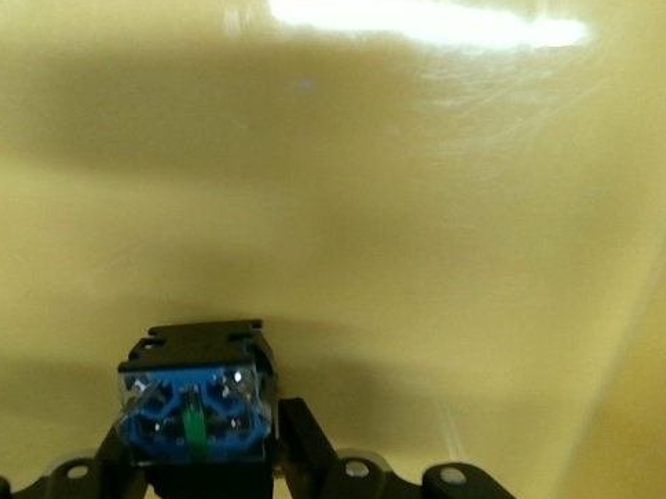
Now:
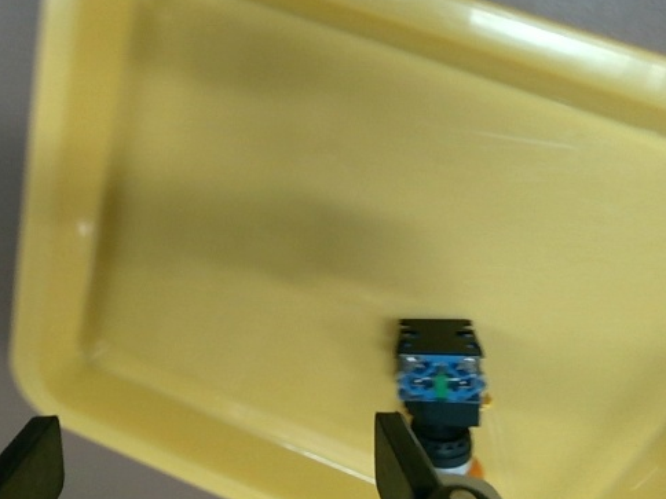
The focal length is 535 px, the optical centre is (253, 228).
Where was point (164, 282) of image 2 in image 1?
out of view
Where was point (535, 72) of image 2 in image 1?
out of view
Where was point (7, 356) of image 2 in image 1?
out of view
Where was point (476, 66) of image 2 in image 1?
out of view
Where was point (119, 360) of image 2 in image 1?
out of view
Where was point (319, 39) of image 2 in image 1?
out of view
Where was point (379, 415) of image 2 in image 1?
on the gripper
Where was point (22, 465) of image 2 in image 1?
on the gripper
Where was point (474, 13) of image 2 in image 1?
out of view
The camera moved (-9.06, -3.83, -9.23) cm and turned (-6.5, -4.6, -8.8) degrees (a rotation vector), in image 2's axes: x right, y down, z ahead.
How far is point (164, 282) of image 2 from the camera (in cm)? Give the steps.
Match in image 1: out of view, so can't triangulate
Estimated depth ≈ 27.6 cm
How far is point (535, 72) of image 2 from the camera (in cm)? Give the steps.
Match in image 1: out of view, so can't triangulate
Estimated depth ≈ 18.5 cm
